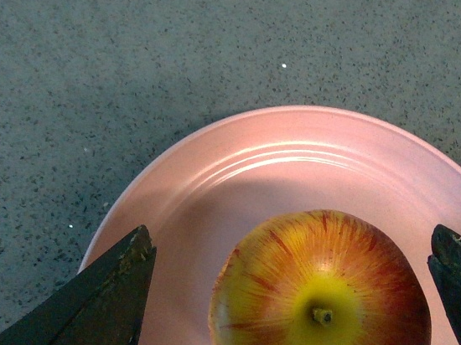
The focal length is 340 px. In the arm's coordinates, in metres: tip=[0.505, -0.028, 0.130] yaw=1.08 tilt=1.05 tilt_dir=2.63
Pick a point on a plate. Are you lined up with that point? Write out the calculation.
Plate: pixel (263, 155)
Where the gripper would land if lowered straight down: (282, 235)
Error right in the image ≈ -0.003 m
Error up in the image ≈ 0.060 m
Image right, in the arm's axes = (cos(yaw), sin(yaw)) = (cos(1.08), sin(1.08)) = (0.471, 0.882)
Image up, in the arm's axes = (-sin(yaw), cos(yaw)) = (-0.882, 0.471)
Move = error right × image right + error up × image up = -0.003 × (0.471, 0.882) + 0.060 × (-0.882, 0.471) = (-0.054, 0.026) m
Goal = tip + move = (0.505, -0.028) + (-0.054, 0.026) = (0.451, -0.002) m
Length of the move = √((-0.054)² + 0.026²) = 0.060 m
Lined up (within 0.02 m)? 0.060 ≥ 0.02, so no
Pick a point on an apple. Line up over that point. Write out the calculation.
Apple: pixel (323, 288)
Where the gripper would land if lowered straight down: (282, 235)
Error right in the image ≈ 0.012 m
Error up in the image ≈ -0.016 m
Image right, in the arm's axes = (cos(yaw), sin(yaw)) = (cos(1.08), sin(1.08)) = (0.471, 0.882)
Image up, in the arm's axes = (-sin(yaw), cos(yaw)) = (-0.882, 0.471)
Move = error right × image right + error up × image up = 0.012 × (0.471, 0.882) + (-0.016) × (-0.882, 0.471) = (0.020, 0.003) m
Goal = tip + move = (0.505, -0.028) + (0.020, 0.003) = (0.525, -0.025) m
Length of the move = √(0.020² + 0.003²) = 0.02022 m
Lined up to begin with (within 0.02 m)? 0.02022 ≥ 0.02, so no
